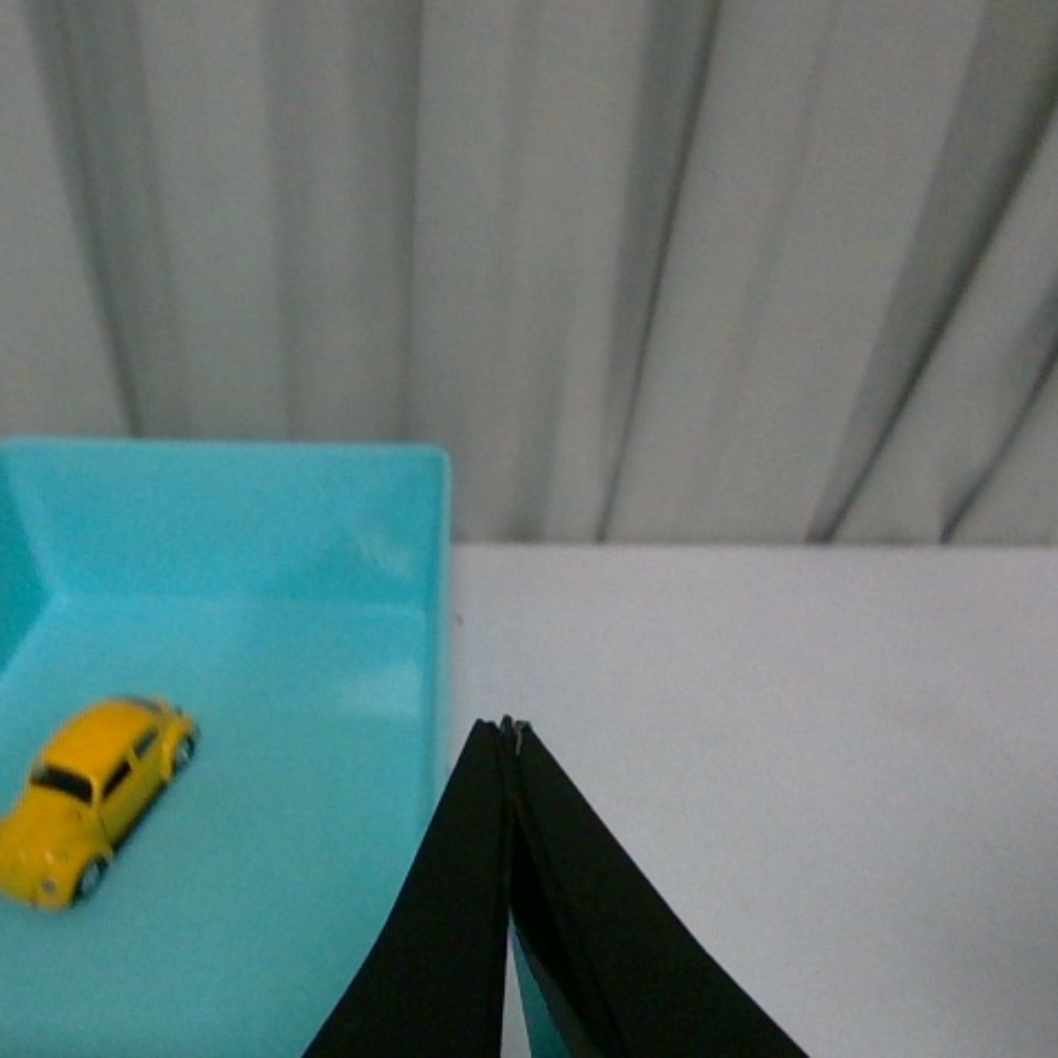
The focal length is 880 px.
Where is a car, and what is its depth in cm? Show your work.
Pixel: (109, 761)
Edge pixels: (11, 896), (159, 698)
Size in the image = √((159 - 11)² + (896 - 698)²) = 247 px
True size ≈ 9.8 cm
Distance from the camera = focal length × true size / size in the image = 880 × 9.8 / 247 = 34.9 cm
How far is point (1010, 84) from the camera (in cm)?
41.1
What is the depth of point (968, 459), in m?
0.53
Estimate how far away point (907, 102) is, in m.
0.39
